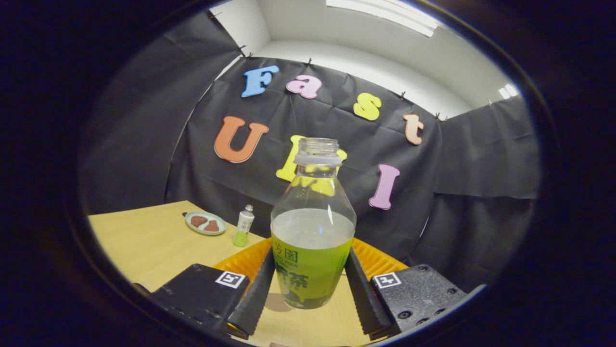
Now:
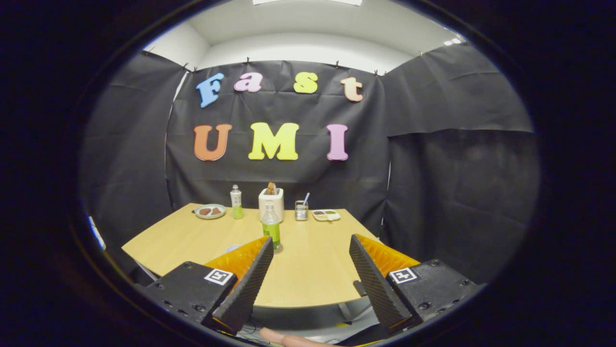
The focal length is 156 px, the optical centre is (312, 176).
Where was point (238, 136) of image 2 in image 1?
[272, 144]
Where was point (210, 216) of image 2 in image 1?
[202, 230]
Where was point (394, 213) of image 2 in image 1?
hidden
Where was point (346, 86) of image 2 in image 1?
[408, 123]
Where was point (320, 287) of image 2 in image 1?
out of view
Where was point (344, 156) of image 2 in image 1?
[387, 205]
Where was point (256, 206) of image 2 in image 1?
[266, 234]
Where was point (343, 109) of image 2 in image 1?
[400, 150]
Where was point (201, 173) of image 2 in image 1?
[213, 172]
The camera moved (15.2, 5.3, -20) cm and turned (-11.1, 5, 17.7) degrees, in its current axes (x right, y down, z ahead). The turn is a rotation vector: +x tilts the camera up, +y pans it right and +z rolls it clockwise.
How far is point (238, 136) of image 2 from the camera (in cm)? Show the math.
Match in image 1: (272, 144)
Lens distortion: too large to triangulate
Estimated depth ≈ 98.4 cm
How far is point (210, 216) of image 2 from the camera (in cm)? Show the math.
Match in image 1: (202, 230)
Lens distortion: too large to triangulate
Estimated depth ≈ 70.8 cm
